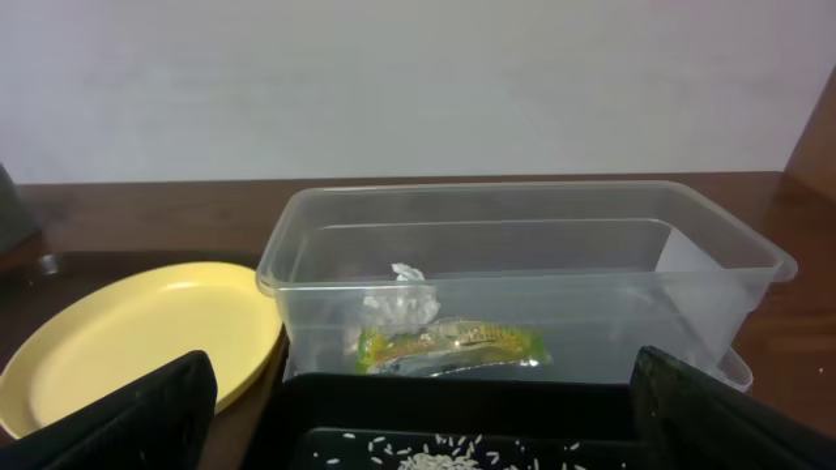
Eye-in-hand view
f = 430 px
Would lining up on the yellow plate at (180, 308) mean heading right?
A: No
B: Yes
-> A
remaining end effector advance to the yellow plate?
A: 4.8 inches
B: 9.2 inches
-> B
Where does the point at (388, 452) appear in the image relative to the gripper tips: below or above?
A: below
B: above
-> A
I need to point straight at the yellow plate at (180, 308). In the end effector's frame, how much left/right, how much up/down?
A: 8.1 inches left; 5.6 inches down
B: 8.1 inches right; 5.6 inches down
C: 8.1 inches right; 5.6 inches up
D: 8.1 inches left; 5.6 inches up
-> A
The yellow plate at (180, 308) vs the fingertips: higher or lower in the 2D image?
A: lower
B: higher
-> B
